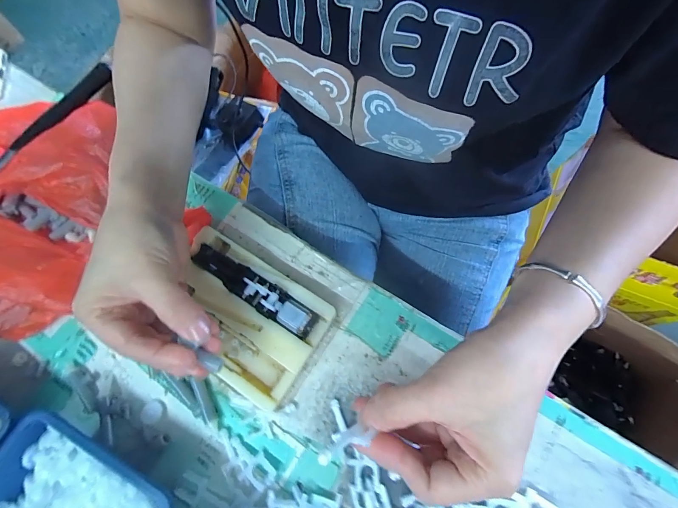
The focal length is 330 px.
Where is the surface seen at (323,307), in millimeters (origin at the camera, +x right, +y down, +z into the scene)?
(-12, 42, 262)

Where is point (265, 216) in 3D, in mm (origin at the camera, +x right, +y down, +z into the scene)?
(-70, -35, 315)

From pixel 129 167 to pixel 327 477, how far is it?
25.7cm

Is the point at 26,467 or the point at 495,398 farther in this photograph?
the point at 26,467

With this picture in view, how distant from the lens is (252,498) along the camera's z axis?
23.1 centimetres

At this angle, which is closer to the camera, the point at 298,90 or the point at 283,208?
the point at 298,90

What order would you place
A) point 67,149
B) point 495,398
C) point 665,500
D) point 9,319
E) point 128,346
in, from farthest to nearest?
1. point 67,149
2. point 9,319
3. point 665,500
4. point 128,346
5. point 495,398

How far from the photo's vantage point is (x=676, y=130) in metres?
0.20

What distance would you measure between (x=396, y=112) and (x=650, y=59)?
0.13 meters

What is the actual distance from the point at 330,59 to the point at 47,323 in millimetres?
318

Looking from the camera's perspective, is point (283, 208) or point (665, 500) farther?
point (283, 208)

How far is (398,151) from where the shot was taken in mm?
270

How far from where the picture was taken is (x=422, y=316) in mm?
270

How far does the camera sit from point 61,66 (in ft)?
4.70

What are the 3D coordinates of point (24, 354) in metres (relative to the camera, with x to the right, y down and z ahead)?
(-0.268, 0.085, 0.283)

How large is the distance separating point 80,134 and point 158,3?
5.55 inches

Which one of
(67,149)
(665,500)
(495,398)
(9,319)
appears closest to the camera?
(495,398)

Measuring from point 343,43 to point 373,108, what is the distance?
1.79 inches

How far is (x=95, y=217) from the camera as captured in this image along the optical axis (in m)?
0.31

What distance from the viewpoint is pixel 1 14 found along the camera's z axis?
1423 mm

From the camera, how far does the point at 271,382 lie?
0.25 m

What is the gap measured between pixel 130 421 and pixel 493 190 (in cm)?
38.8

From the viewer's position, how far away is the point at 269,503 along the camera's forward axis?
0.22 metres
